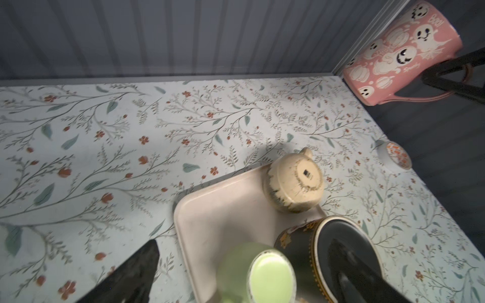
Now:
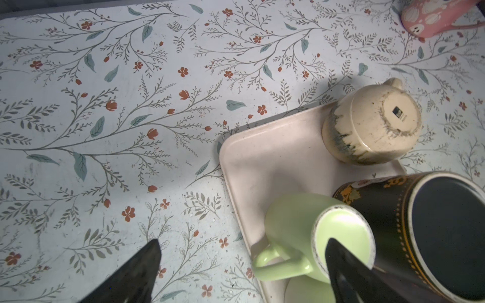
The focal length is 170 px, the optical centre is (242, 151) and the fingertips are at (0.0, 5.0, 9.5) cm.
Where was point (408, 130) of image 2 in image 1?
[314, 186]
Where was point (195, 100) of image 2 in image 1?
[154, 165]
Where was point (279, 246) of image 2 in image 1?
[227, 298]
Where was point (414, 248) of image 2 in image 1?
[321, 277]
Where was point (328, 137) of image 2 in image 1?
[266, 192]
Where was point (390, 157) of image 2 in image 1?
[308, 206]
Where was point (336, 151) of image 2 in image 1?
[273, 203]
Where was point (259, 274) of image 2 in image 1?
out of view
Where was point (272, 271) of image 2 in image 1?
out of view
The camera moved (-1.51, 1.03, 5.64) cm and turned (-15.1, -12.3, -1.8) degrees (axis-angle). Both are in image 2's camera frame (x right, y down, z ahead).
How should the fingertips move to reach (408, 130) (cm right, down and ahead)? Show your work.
Same point in image 1: (314, 186)
Lens distortion: small
With the camera's turn undone = (314, 186) rotated by (15.1, 12.3, 1.8) degrees = (359, 145)
Parallax in x = 359 − 408 = -49 px
Pixels from centre = 359 − 242 = 117 px
Depth = (focal length × move right − pixels from centre × move ahead) ÷ parallax = (170 × (-1.51) − 117 × 5.64) ÷ (-49) = (-256.7 − 659.88) ÷ (-49) = -916.58 ÷ (-49) = 18.7 cm
Right of the camera = (x − centre x) × depth ÷ focal length = (408 − 242) × 18.7 ÷ 170 = 18.3 cm
Down from the camera = (y − centre y) × depth ÷ focal length = (130 − 151) × 18.7 ÷ 170 = -2.3 cm
From the fingertips = (right, down, depth) − fingertips = (18.3, -2.3, 18.7) − (0.0, 5.0, 9.5) = (18.3, -7.3, 9.2) cm
If I closed now, would that point be between the fingertips? no
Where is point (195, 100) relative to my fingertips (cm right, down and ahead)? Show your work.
Same point in image 1: (154, 165)
Lens distortion: small, but non-square pixels can throw off triangulation
Estimated depth ≈ 27.1 cm
Right of the camera ≈ -7.4 cm
Down from the camera ≈ -7.5 cm
From the fingertips = (right, down, depth) − fingertips = (-7.4, -7.5, 27.1) − (0.0, 5.0, 9.5) = (-7.4, -12.5, 17.6) cm
If I closed now, would that point be between the fingertips? no
